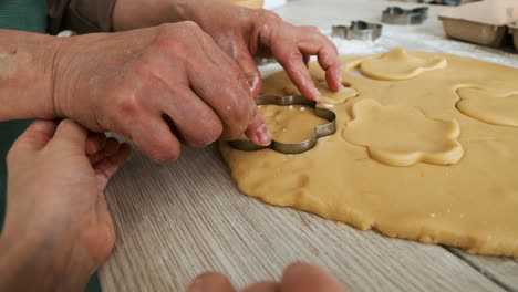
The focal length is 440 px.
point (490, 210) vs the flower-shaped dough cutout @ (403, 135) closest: point (490, 210)
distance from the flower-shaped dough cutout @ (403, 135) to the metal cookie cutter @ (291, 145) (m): 0.070
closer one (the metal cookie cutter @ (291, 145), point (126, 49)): point (126, 49)
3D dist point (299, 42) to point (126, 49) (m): 0.143
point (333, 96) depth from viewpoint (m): 0.332
